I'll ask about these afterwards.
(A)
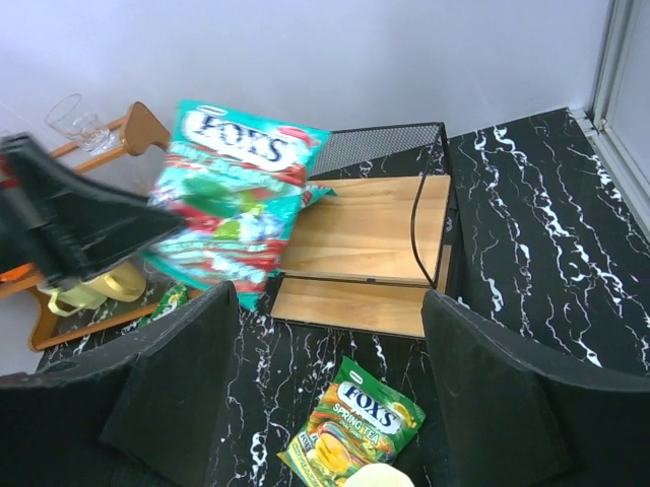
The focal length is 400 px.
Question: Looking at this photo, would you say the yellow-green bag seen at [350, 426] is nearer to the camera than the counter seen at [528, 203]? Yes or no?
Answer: Yes

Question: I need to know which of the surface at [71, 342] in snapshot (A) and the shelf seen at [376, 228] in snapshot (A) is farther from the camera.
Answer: I think the surface at [71, 342] in snapshot (A).

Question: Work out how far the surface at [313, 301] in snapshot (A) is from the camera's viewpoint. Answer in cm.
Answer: About 64.3 cm.

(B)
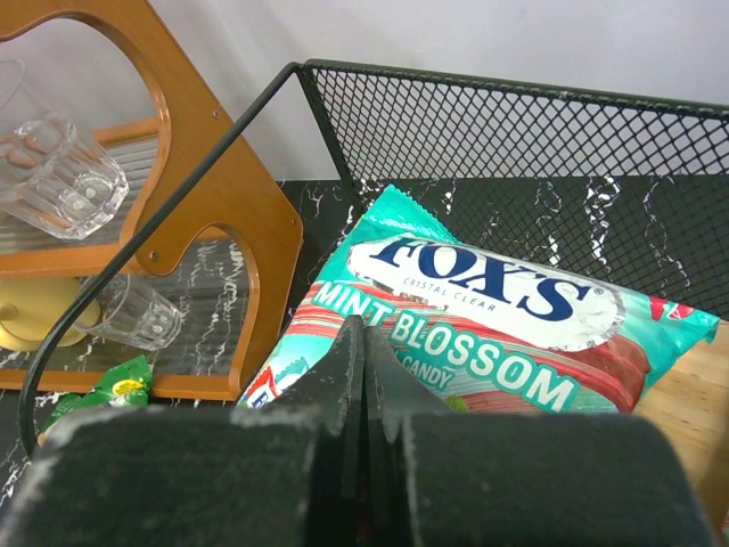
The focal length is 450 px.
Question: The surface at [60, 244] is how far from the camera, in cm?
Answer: 31.1 cm or so.

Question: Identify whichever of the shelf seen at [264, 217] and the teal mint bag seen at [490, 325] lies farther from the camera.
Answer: My answer is the shelf.

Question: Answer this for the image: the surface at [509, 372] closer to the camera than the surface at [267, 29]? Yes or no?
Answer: Yes

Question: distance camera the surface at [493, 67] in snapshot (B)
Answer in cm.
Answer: Roughly 32.7 cm.

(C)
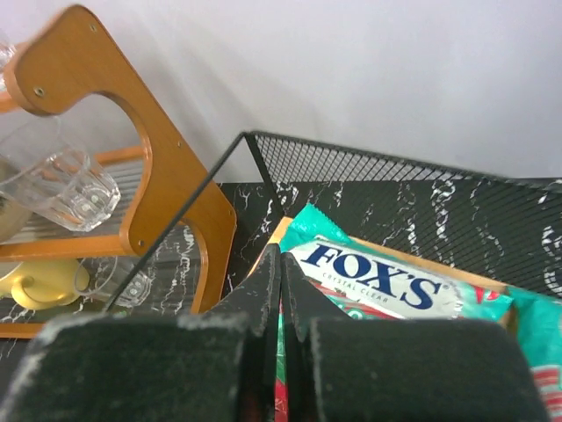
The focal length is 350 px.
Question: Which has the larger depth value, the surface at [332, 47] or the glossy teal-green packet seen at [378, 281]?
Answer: the surface at [332, 47]

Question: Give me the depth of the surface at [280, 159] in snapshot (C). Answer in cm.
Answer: It's about 47.7 cm away.

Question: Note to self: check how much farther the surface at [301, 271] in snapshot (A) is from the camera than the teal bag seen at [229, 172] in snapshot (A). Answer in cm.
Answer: The surface at [301, 271] in snapshot (A) sits 16.8 cm further back.

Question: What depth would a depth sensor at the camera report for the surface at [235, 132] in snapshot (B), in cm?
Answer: Roughly 15.5 cm from the viewpoint.

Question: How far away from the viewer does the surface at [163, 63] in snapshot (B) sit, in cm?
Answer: The camera is 28.4 cm from the surface at [163, 63] in snapshot (B).

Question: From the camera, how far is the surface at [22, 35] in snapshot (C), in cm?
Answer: Roughly 37.5 cm.

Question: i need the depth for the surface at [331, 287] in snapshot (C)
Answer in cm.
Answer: 18.0 cm or so.

